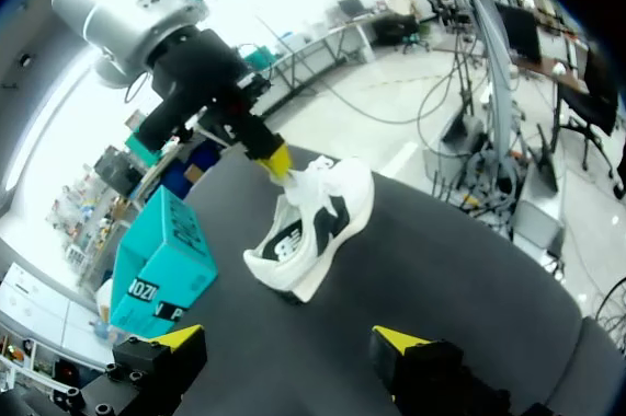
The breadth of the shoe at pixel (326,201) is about 12.6 cm.
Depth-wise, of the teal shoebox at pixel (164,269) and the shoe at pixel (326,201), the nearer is the shoe.
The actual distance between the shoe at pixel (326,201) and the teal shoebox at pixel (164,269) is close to 35.1 cm.
